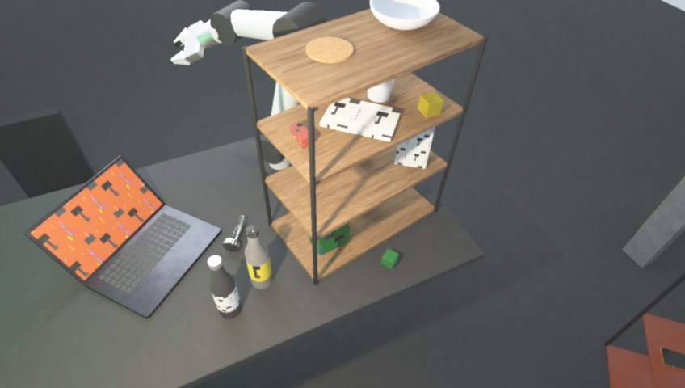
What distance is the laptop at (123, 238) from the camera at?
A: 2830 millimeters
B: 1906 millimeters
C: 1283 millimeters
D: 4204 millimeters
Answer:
C
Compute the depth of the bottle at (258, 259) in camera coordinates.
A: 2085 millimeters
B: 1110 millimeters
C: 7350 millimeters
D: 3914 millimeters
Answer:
B
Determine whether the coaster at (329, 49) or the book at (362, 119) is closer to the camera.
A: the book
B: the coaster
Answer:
B
